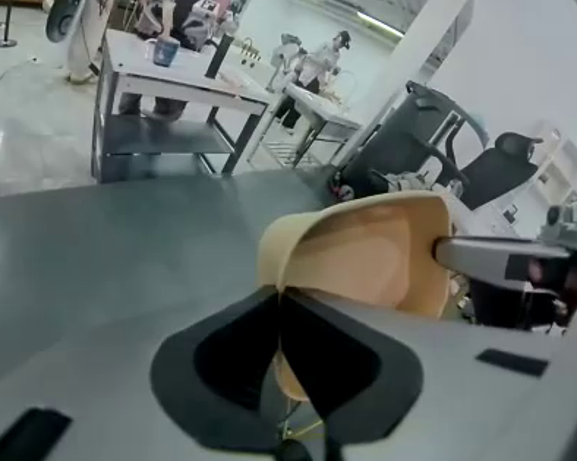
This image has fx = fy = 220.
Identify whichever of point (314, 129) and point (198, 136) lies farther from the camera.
It would be point (314, 129).
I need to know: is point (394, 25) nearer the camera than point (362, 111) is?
No.
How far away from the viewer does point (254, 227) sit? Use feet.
Close to 3.3 ft.
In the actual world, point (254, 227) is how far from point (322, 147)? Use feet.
roughly 5.1 ft
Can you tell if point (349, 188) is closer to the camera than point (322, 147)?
Yes.
